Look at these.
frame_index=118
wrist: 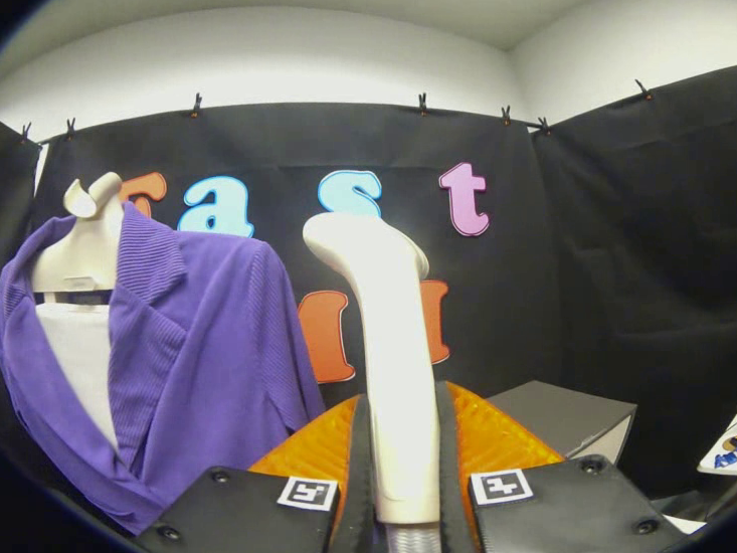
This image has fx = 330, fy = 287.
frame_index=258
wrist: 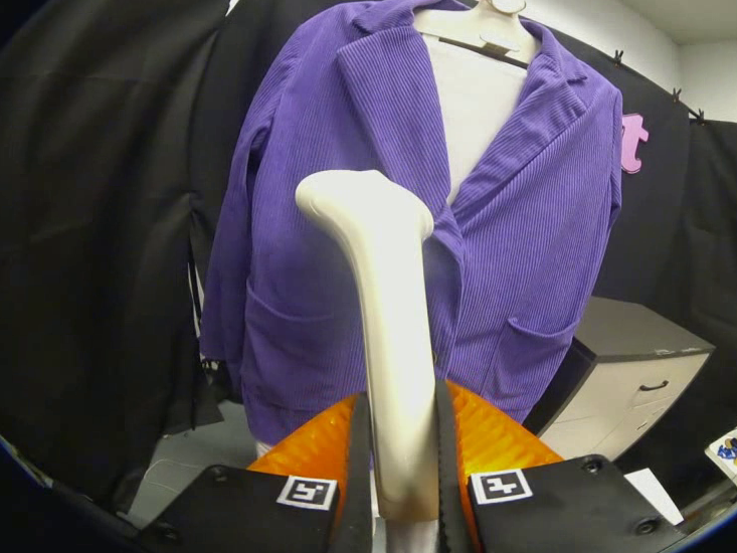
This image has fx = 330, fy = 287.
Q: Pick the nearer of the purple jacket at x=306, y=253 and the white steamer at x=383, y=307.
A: the white steamer
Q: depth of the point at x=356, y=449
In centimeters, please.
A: 9.4 cm
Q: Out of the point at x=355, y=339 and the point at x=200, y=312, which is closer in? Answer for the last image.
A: the point at x=355, y=339
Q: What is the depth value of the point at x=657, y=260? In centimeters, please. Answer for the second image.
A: 102.4 cm
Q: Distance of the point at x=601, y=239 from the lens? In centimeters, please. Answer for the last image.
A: 31.5 cm
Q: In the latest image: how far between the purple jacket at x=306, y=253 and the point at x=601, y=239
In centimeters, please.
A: 32.9 cm
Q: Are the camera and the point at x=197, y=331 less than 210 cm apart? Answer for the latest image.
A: yes
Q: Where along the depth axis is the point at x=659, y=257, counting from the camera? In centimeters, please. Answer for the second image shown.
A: 101.9 cm
